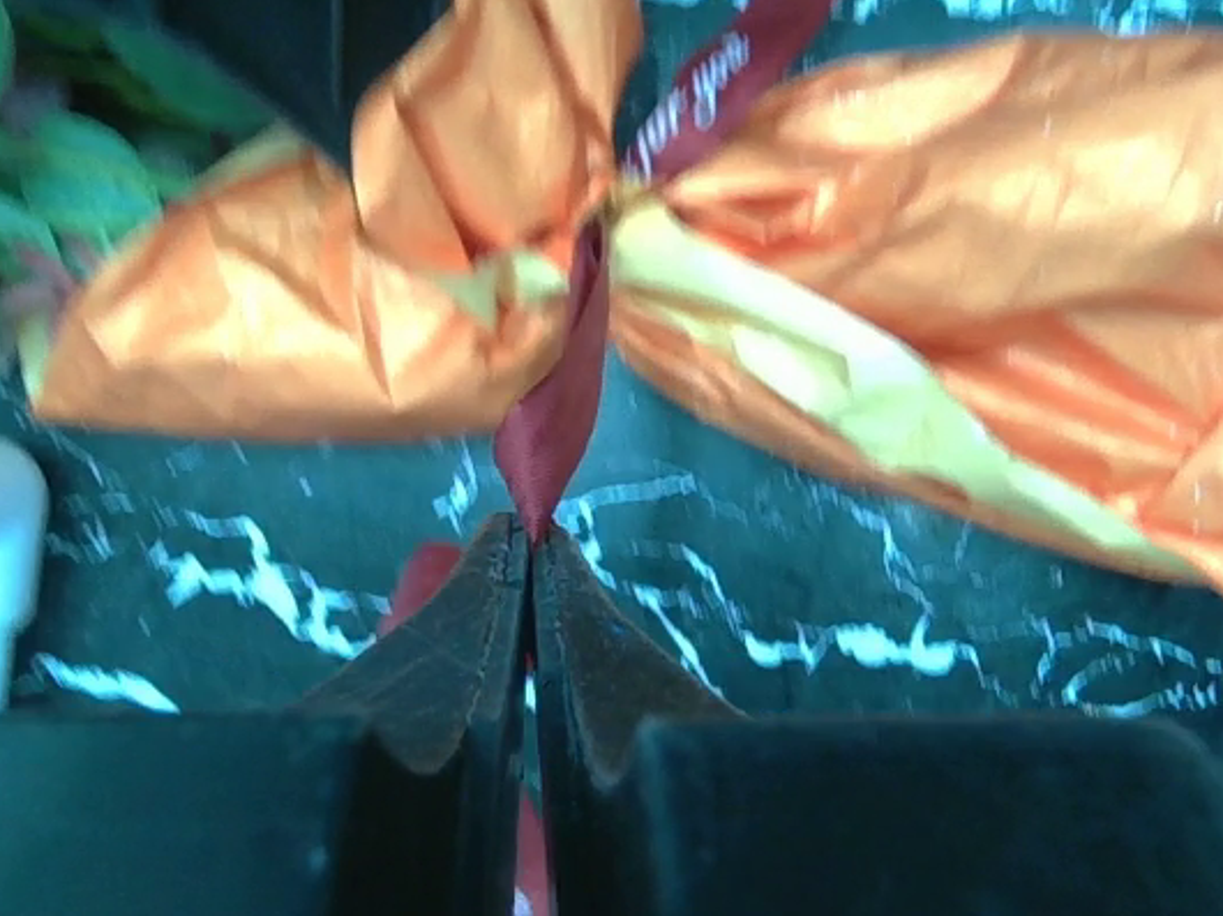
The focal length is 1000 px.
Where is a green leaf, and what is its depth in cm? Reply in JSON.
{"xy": [88, 183], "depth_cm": 24.8}
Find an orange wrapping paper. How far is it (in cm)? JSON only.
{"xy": [1182, 234], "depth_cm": 20.0}
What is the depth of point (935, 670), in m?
0.252
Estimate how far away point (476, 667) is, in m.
0.088
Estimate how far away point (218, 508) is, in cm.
28.0
